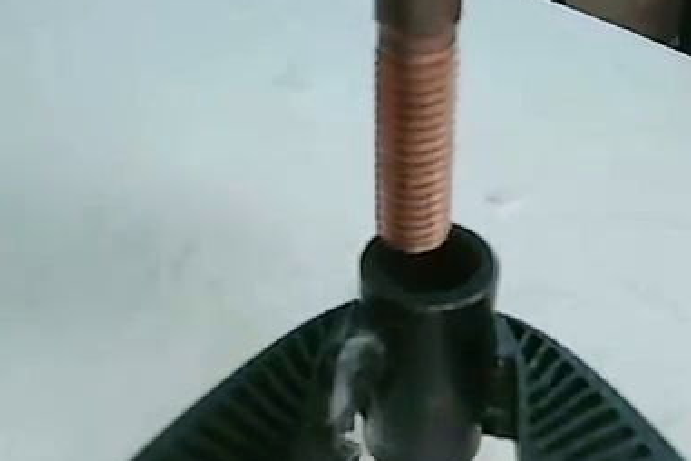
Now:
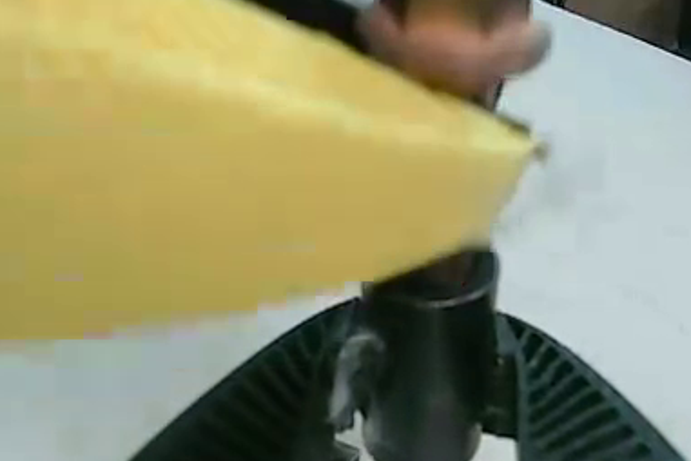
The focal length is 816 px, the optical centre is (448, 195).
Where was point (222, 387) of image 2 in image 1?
on the gripper
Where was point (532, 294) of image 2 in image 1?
[533, 289]
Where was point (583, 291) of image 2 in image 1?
[584, 286]
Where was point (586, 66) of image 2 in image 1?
[587, 61]
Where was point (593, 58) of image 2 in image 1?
[595, 54]
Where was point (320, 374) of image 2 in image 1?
on the gripper
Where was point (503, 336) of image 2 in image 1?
on the gripper
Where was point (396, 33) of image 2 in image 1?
moved
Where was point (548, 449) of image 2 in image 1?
on the gripper
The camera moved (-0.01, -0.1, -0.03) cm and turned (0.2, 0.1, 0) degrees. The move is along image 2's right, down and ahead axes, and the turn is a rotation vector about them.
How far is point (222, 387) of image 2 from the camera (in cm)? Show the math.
Same point in image 1: it moves with the camera, so can't triangulate
Depth ≈ 11.0 cm
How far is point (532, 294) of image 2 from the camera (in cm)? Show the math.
Same point in image 1: (533, 289)
Lens distortion: small
With the camera's turn undone = (533, 289) rotated by (-0.2, -0.1, 0) degrees = (532, 292)
Parallax in y = 292 − 294 = -2 px, too small to triangulate
Depth ≈ 31.7 cm
